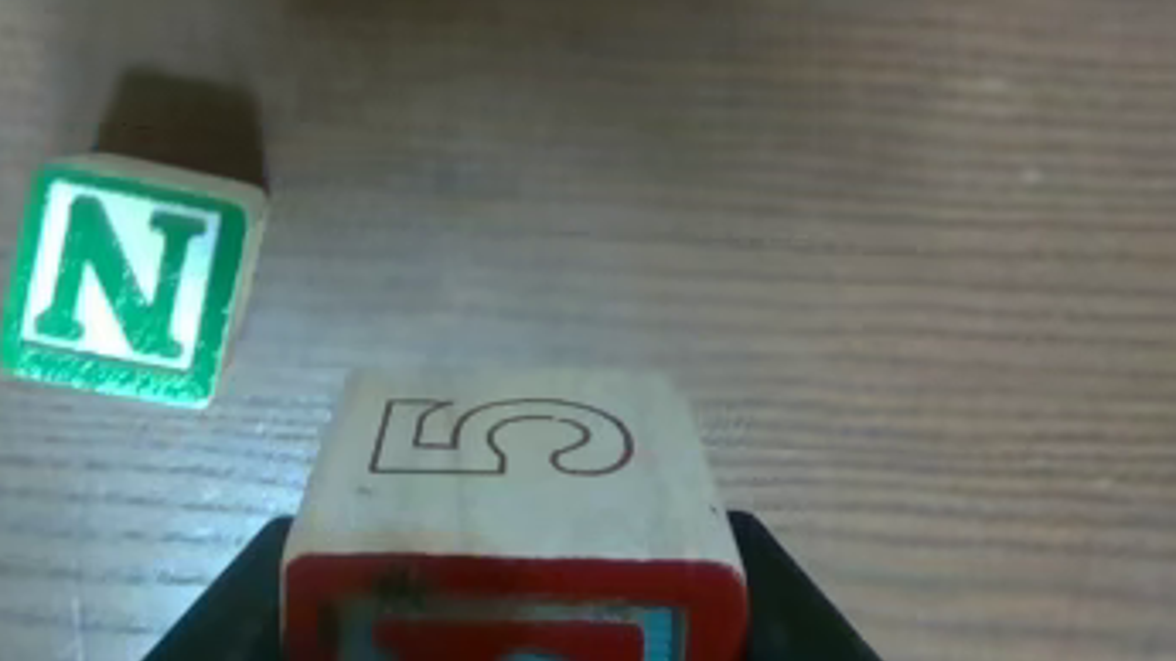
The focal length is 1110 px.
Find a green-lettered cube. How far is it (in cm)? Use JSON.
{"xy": [144, 229], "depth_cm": 14.8}
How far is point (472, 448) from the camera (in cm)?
8.5
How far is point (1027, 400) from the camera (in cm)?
19.7
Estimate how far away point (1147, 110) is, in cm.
19.6
